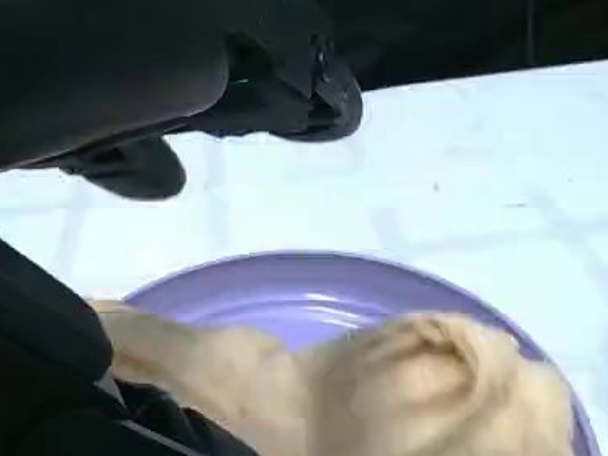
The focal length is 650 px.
Input: How far is point column 590, row 376 from point column 362, row 232? Give it in centimeters. Roughly is fine. Answer in a sentence.
Output: The actual distance between point column 590, row 376 and point column 362, row 232 is close to 14 centimeters.
Input: Measure point column 351, row 146 to point column 258, row 194, straight line. Give it in centimeters. Roughly is fine. Answer in a sentence.
Output: Taking depth into account, point column 351, row 146 and point column 258, row 194 are 8 centimeters apart.
Input: Is it more than 40 centimeters from the camera to the towel at column 410, row 417? Reply YES or NO.
Output: NO.
